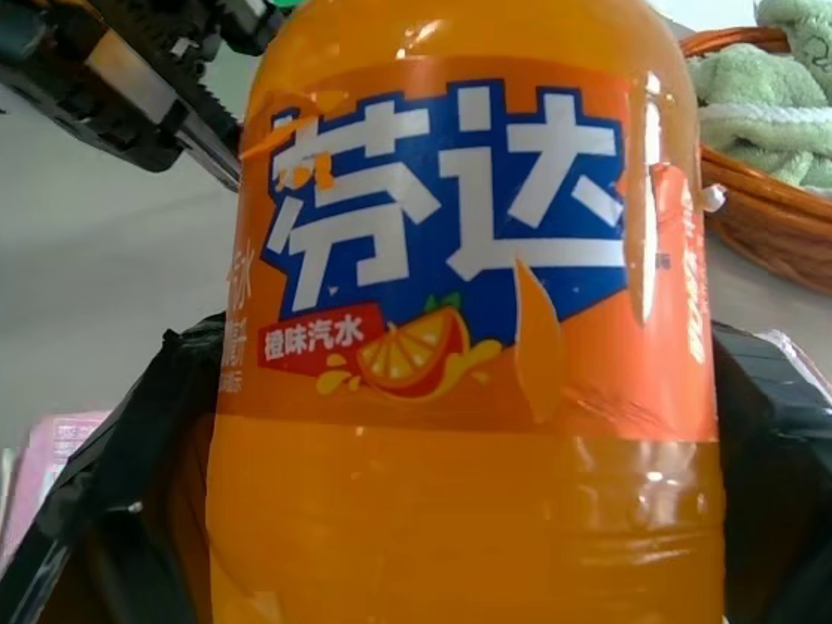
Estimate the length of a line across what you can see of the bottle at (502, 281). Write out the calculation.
Actual size ≈ 5.3 cm
Edges: (231, 281), (704, 281)
Size in the image = 704 - 231 = 473 px
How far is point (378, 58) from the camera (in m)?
0.06
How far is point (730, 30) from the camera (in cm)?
38.1
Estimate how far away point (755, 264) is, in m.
0.32
